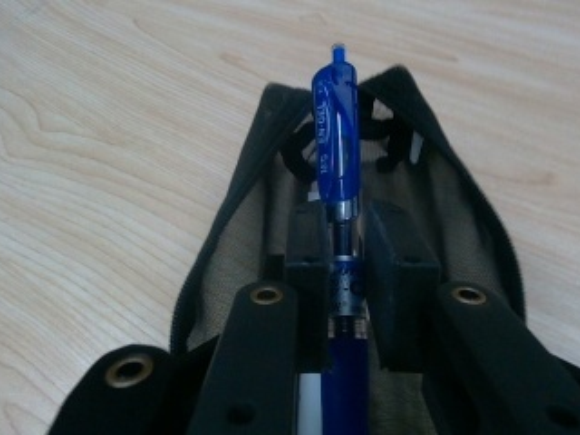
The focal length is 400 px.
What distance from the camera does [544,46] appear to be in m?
0.230

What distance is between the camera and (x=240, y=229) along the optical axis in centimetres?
20.0

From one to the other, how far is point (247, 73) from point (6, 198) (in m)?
0.165

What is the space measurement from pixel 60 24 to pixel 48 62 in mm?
44

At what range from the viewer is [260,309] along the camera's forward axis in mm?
70

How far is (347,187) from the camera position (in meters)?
0.102

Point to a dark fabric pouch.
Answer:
[234, 209]

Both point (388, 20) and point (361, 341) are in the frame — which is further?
point (388, 20)

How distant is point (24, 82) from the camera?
0.291m

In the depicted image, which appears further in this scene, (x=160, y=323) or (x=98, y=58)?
(x=98, y=58)

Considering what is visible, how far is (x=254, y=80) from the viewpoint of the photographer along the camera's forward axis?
0.836 feet

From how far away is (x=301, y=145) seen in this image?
196 mm

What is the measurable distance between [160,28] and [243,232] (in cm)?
19.2

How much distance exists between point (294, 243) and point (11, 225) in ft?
0.708

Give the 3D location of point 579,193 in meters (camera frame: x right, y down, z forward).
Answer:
(0.140, -0.012, 0.184)

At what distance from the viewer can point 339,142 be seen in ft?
0.329

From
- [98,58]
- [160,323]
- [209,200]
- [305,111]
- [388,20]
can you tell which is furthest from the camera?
[98,58]

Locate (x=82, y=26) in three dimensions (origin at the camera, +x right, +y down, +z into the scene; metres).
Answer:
(-0.162, -0.150, 0.313)
